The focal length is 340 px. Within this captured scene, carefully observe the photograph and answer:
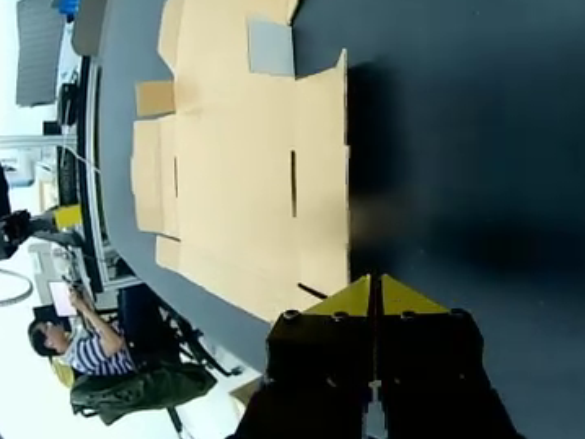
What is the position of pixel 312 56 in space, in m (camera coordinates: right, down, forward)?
(0.009, -0.102, 0.200)

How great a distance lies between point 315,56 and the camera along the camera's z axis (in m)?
0.198

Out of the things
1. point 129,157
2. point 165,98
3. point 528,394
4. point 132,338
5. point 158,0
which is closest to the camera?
point 528,394

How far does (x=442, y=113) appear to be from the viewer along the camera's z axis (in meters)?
0.145

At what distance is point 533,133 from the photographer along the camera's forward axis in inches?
4.54

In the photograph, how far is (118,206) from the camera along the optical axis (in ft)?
1.966

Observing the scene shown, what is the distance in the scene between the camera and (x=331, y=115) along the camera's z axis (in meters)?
0.191

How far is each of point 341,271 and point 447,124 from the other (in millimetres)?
104

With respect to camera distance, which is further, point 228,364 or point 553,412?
point 228,364

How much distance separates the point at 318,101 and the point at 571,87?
142mm

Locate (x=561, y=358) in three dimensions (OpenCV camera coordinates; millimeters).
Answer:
(122, 76, 120)

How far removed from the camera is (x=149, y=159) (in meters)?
0.403

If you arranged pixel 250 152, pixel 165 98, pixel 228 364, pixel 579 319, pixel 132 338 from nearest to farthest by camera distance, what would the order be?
1. pixel 579 319
2. pixel 250 152
3. pixel 165 98
4. pixel 132 338
5. pixel 228 364

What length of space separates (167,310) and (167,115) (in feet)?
6.612

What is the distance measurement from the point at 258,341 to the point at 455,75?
266 millimetres

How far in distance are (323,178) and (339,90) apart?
53 mm

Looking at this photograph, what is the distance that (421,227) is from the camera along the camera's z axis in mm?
165

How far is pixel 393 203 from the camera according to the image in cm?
17.4

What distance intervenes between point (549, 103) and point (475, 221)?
0.065 meters

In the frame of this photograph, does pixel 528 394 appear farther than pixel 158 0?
No

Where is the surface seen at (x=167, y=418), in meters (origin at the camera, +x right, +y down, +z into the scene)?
(-1.650, 2.414, 3.464)

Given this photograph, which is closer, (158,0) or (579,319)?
(579,319)

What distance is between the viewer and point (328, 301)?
9.7 centimetres
